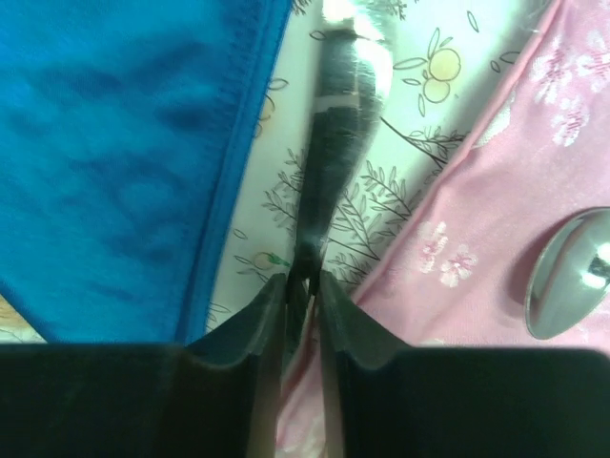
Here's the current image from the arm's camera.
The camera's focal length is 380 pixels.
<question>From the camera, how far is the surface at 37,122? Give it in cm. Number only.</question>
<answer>12.5</answer>
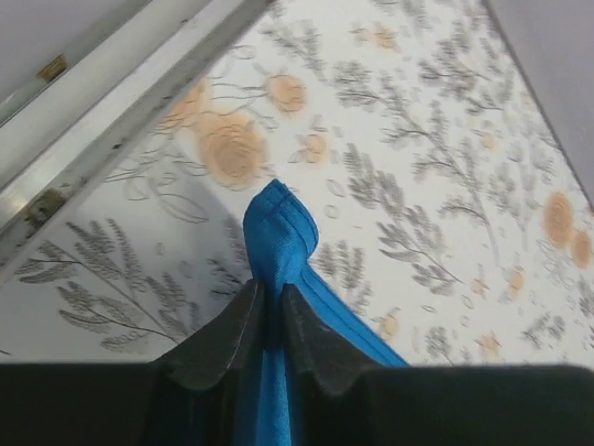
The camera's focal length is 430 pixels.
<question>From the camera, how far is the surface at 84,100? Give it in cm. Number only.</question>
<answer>16.4</answer>
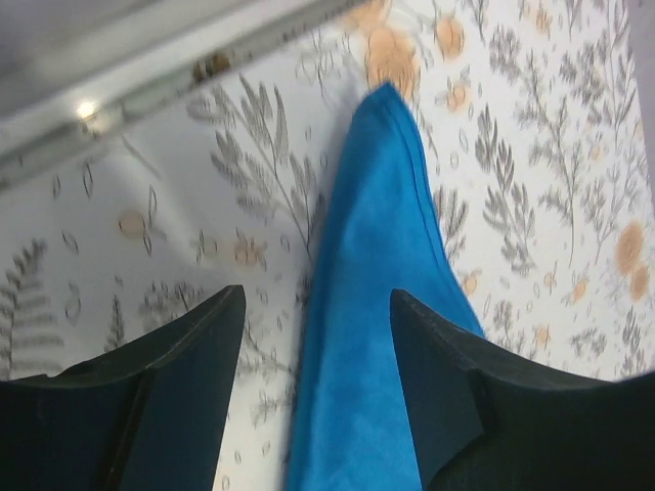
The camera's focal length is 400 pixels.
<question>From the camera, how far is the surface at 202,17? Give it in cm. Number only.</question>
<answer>14.7</answer>
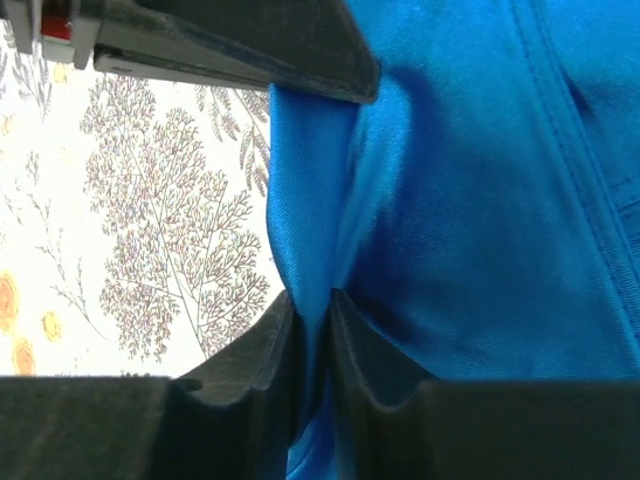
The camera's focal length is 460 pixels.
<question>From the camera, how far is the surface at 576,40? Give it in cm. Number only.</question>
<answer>11.5</answer>
